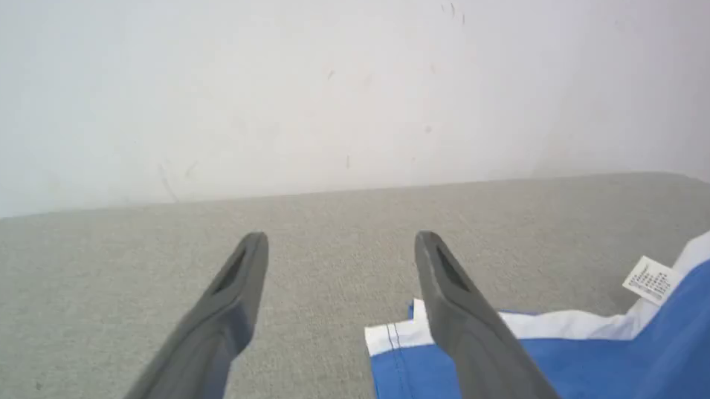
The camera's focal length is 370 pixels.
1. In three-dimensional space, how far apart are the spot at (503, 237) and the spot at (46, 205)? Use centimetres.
Around 59.3 cm.
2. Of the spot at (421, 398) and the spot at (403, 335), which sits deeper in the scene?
The farther one is the spot at (403, 335).
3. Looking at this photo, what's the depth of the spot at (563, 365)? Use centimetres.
Around 22.9 cm.
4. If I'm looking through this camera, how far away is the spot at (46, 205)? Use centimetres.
Estimated at 50.4 cm.
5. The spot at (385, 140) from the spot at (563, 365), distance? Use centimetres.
My estimate is 39.9 cm.
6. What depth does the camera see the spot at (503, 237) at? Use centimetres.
About 36.4 cm from the camera.
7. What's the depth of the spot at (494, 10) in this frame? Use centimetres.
About 49.7 cm.
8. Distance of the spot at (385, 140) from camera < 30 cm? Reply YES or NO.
NO.
